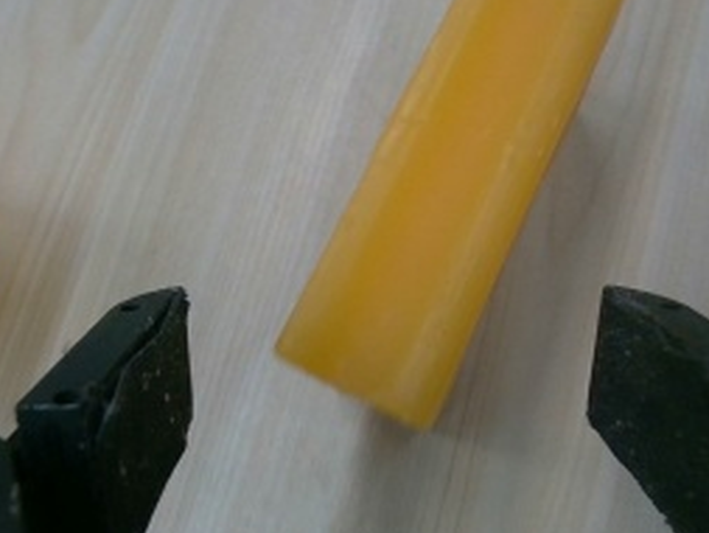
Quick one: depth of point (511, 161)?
12.0 cm from the camera.
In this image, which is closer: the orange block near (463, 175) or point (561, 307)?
It looks like the orange block near (463, 175) is nearer.
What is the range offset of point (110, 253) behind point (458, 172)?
Point (110, 253) sits 7.1 cm further back.
